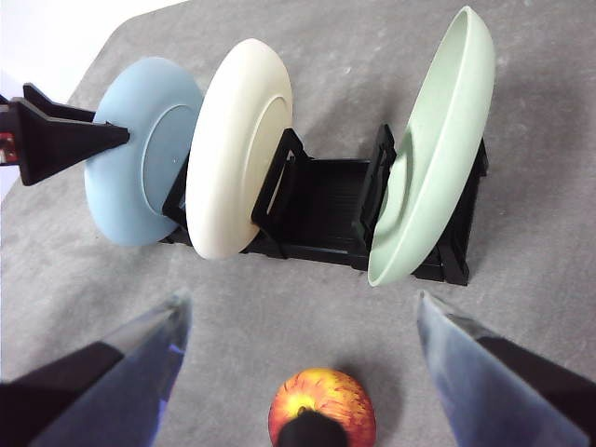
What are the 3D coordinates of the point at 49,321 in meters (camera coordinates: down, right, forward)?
(0.131, -0.335, 0.553)

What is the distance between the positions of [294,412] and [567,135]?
316 mm

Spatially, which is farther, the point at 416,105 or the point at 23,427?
the point at 416,105

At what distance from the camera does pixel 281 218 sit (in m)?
0.429

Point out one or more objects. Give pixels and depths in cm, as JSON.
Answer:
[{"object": "apple", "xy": [321, 406], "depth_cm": 28.0}]

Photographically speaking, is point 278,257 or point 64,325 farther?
point 64,325

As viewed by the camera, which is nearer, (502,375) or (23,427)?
(23,427)

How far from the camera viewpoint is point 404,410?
316 mm

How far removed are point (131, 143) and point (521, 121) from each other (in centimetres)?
35.3

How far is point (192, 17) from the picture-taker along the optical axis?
31.53 inches

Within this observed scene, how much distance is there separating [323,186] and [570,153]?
226mm

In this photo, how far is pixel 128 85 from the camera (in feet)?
1.226

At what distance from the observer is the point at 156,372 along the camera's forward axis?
0.342ft

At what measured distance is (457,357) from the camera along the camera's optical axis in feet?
0.344

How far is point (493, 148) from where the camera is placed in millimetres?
387

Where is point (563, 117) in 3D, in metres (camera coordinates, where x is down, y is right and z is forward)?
(-0.091, 0.226, 0.369)

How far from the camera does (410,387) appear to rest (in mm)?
322

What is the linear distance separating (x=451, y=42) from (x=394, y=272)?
16.9cm
